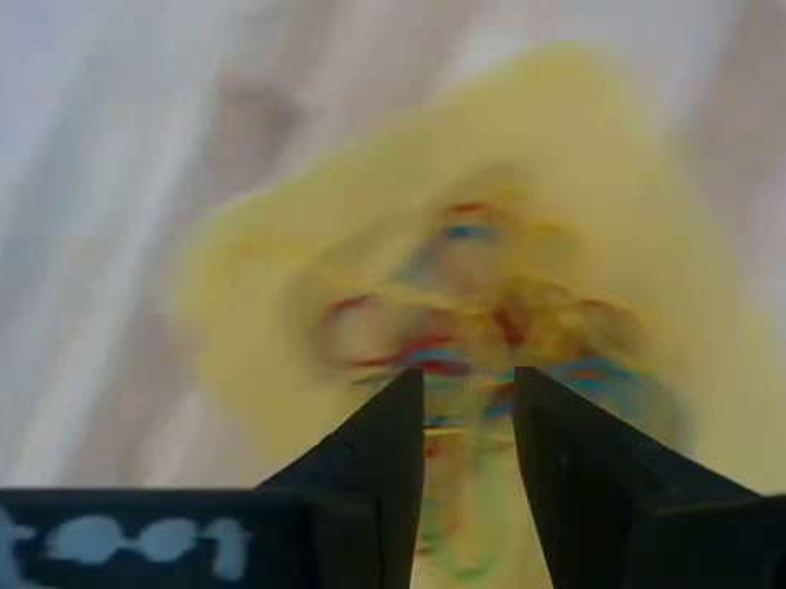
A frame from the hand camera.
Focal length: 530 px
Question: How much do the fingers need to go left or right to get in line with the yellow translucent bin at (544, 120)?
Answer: Something like 35 mm right.

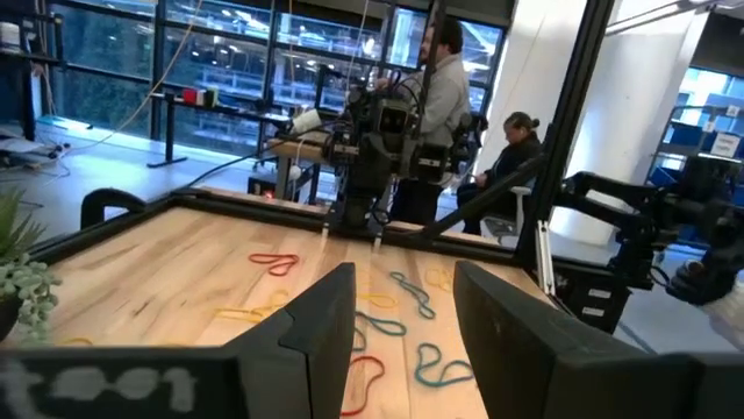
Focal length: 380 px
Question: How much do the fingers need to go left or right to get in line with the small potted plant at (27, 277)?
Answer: Something like 311 mm left.

